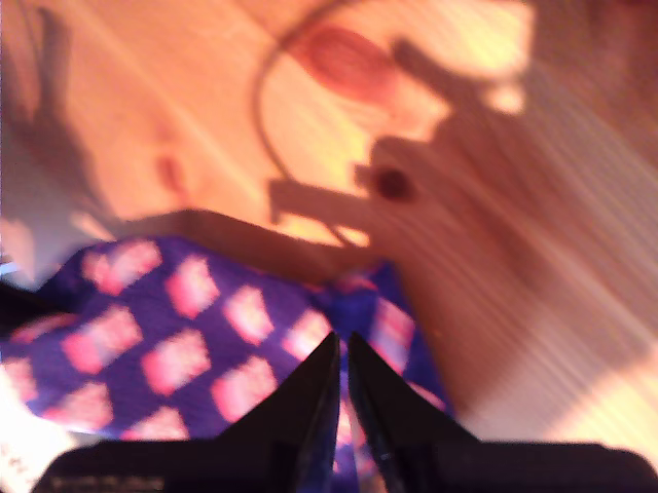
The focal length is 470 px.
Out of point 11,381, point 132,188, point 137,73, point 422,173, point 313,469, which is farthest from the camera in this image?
point 132,188

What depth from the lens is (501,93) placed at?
0.428 feet

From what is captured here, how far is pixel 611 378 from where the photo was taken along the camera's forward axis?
141mm

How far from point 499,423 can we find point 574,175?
9.0cm

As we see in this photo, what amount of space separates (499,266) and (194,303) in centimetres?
10.7

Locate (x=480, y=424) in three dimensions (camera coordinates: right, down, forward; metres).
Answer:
(0.052, 0.064, 0.168)

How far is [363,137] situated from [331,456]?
97mm

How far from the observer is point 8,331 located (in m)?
0.175

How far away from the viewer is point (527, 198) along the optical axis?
0.136 m

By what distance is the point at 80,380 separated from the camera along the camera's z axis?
0.170 metres

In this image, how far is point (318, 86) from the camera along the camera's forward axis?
0.157m

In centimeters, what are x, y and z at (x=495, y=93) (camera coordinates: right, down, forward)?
(4.5, -4.3, 13.1)

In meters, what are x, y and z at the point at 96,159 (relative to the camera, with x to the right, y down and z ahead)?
(-0.114, -0.042, 0.226)

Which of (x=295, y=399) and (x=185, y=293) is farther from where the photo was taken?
(x=185, y=293)

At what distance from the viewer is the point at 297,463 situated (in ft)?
0.232

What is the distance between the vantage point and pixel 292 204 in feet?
0.582

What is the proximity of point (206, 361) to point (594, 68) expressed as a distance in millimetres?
151

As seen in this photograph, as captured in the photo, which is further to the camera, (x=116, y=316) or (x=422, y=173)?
(x=116, y=316)

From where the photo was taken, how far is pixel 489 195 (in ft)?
0.462

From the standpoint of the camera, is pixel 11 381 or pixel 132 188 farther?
pixel 132 188

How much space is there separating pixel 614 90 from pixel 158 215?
0.182m

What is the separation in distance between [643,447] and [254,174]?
15.9 cm

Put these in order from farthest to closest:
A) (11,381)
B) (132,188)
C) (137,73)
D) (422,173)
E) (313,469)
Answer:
1. (132,188)
2. (137,73)
3. (11,381)
4. (422,173)
5. (313,469)
